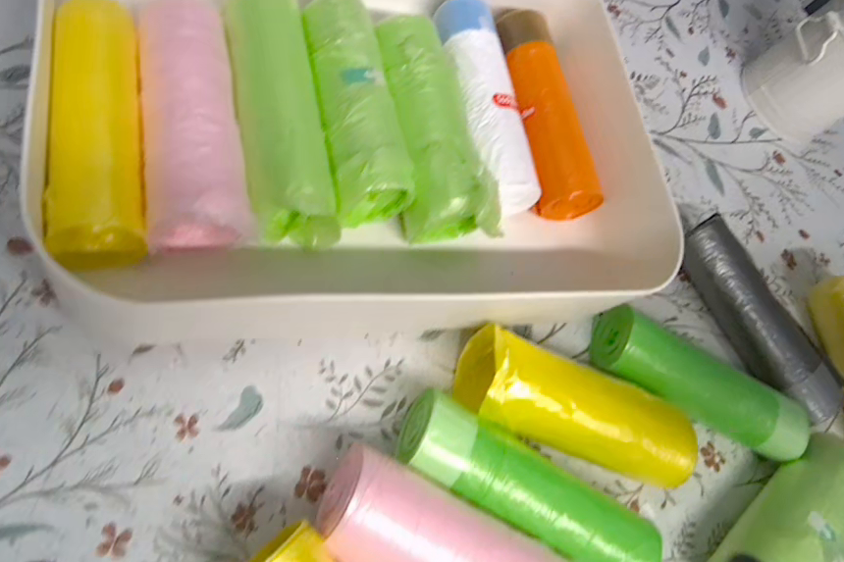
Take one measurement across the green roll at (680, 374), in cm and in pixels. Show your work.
Physical size ≈ 15.3 cm
Endpoints: (595, 326), (807, 445)
Size in pixels = √((807 − 595)² + (445 − 326)²) = 243 px
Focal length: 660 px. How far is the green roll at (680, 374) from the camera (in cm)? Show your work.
Depth = focal length × physical size ÷ size in pixels = 660 × 15.3 ÷ 243 = 41.6 cm
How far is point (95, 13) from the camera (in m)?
0.34
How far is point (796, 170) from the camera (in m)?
0.62
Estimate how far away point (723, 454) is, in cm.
44.3
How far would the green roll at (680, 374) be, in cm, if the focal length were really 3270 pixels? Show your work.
Depth = focal length × physical size ÷ size in pixels = 3270 × 15.3 ÷ 243 = 205.9 cm
